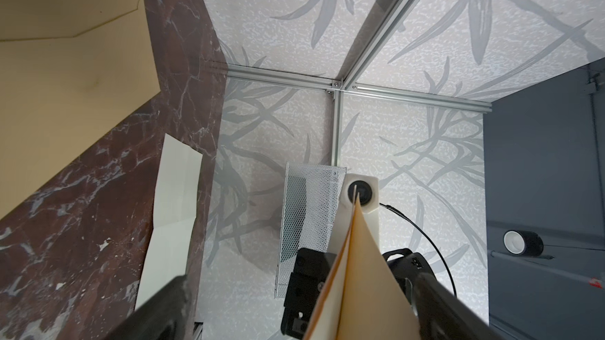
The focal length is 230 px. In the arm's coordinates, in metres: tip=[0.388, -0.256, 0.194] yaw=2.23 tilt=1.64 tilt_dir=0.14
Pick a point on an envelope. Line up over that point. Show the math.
Envelope: pixel (65, 68)
Going straight down, the gripper lands: left of the image
Error right in the image ≈ -0.033 m (as if seen from straight overhead; perspective puts the point's pixel right of the landing spot)
Error up in the image ≈ -0.142 m
Image right, in the arm's axes = (cos(yaw), sin(yaw)) = (cos(2.23), sin(2.23)) = (-0.612, 0.790)
Image up, in the arm's axes = (-sin(yaw), cos(yaw)) = (-0.790, -0.612)
Move = error right × image right + error up × image up = -0.033 × (-0.612, 0.790) + (-0.142) × (-0.790, -0.612) = (0.132, 0.061) m
Goal = tip + move = (0.388, -0.256) + (0.132, 0.061) = (0.520, -0.195) m
Length of the move = √(0.132² + 0.061²) = 0.145 m
Lined up before moving (within 0.02 m)? 0.145 ≥ 0.02, so no
